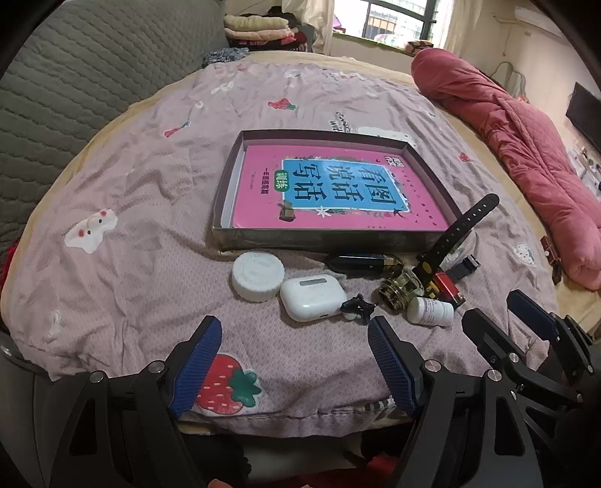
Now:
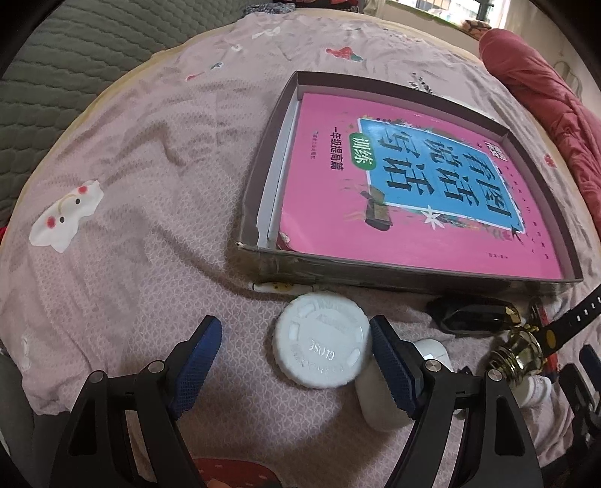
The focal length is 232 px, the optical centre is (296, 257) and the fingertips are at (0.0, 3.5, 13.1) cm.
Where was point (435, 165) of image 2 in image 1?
[331, 181]
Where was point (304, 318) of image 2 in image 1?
[246, 261]
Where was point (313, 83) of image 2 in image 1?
[253, 138]
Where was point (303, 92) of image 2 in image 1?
[247, 144]
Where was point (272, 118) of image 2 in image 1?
[226, 166]
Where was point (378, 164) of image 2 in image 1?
[290, 187]
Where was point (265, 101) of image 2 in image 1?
[222, 153]
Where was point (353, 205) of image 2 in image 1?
[273, 211]
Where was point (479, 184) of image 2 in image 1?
[367, 187]
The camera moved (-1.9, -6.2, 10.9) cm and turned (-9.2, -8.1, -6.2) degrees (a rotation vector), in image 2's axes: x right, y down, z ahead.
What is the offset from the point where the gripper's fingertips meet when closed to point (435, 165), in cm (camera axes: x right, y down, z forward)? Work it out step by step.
Match in image 1: (331, 181)
Lens distortion: too large to triangulate
Estimated depth ~ 16.5 cm
Right of the camera ~ 12.2 cm
Down from the camera ~ -8.0 cm
Offset = (right, down, depth) - fingertips = (12.2, -8.0, 16.5) - (0.0, 3.5, 13.1) = (12.2, -11.5, 3.4) cm
If I closed now, would that point be between the fingertips? no
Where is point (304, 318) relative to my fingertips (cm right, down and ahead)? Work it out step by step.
Match in image 1: (246, 261)
Lens distortion: small
Without the rotation = (246, 261) rotated by (9.2, 8.1, 6.2) degrees = (281, 220)
Parallax in y = 220 - 318 = -98 px
Pixels from centre = 220 - 257 = -37 px
Depth = (focal length * move down - pixels from centre * move ahead) / parallax = (232 * (-6.2) - (-37) * 10.9) / (-98) = (-1438.4 - (-403.3)) / (-98) = -1035.1 / (-98) = 10.6 cm
Right of the camera = (x - centre x) * depth / focal length = (304 - 296) * 10.6 / 232 = 0.4 cm
Down from the camera = (y - centre y) * depth / focal length = (318 - 257) * 10.6 / 232 = 2.8 cm
Offset = (right, down, depth) - fingertips = (0.4, 2.8, 10.6) - (0.0, 3.5, 13.1) = (0.4, -0.7, -2.5) cm
If I closed now, would that point be between the fingertips? maybe
